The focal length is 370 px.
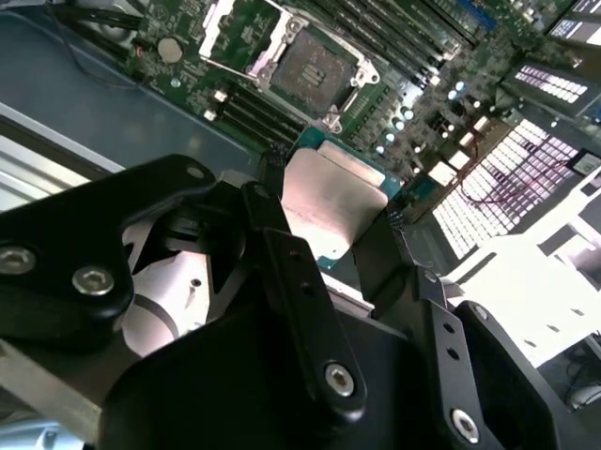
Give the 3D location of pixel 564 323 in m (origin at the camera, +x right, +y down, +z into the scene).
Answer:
(0.380, 0.144, 0.526)

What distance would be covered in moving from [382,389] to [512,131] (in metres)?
0.313

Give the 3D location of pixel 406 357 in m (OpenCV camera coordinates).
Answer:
(0.024, 0.030, 0.084)

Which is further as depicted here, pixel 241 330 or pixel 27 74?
pixel 27 74

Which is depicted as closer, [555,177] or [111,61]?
[555,177]

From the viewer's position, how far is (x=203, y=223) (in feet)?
0.337

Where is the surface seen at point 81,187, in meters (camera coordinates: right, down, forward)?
(-0.047, -0.008, 0.081)

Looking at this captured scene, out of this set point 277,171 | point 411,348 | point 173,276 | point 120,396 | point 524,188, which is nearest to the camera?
point 120,396

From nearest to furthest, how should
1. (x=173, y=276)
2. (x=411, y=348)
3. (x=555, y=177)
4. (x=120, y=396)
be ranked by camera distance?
(x=120, y=396) → (x=411, y=348) → (x=555, y=177) → (x=173, y=276)

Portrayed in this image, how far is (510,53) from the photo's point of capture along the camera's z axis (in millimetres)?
319

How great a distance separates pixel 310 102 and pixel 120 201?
0.283 metres

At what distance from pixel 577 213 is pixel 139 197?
25.4 cm

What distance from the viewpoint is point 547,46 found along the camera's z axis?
256 mm

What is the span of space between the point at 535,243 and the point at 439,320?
19.2 cm

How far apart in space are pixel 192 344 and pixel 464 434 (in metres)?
0.050

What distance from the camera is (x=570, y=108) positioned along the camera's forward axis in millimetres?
247

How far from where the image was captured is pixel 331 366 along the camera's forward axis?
63 millimetres

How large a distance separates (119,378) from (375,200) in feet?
0.360

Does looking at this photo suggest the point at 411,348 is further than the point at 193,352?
Yes

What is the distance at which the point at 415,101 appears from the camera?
34.0cm

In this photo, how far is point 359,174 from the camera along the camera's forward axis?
141mm

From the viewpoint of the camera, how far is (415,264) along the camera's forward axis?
0.122 meters

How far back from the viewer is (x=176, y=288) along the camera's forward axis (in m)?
0.406
